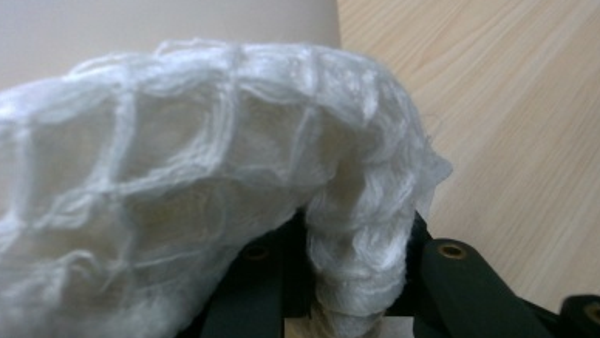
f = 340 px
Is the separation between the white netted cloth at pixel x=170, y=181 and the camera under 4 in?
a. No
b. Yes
b. Yes
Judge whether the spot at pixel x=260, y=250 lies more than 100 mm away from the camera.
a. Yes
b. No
b. No
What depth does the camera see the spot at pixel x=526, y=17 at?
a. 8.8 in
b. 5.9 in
a. 8.8 in
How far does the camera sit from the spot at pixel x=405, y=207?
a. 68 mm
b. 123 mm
a. 68 mm
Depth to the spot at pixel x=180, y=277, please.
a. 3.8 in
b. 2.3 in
b. 2.3 in
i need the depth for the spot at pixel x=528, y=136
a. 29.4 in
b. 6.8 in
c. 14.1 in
b. 6.8 in
